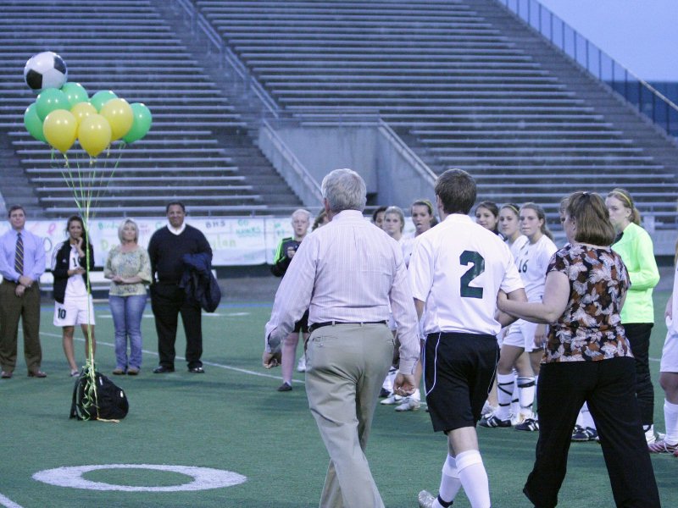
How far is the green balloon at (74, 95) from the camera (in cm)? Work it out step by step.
Edges: (67, 82), (80, 102)
Real size ≈ 24.9 cm
Apparent size = √((80 − 67)² + (102 − 82)²) = 24 px
Focal length ≈ 1120 px
Depth = focal length × real size / apparent size = 1120 × 24.9 / 24 = 1162.0 cm
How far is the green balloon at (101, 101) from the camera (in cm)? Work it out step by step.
Edges: (93, 105), (112, 91)
Real size ≈ 25.8 cm
Apparent size = √((112 − 93)² + (105 − 91)²) = 24 px
Depth = focal length × real size / apparent size = 1120 × 25.8 / 24 = 1204.0 cm
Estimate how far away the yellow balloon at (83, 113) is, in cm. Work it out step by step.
Edges: (76, 122), (95, 108)
Real size ≈ 24.1 cm
Apparent size = √((95 − 76)² + (122 − 108)²) = 24 px
Depth = focal length × real size / apparent size = 1120 × 24.1 / 24 = 1124.7 cm
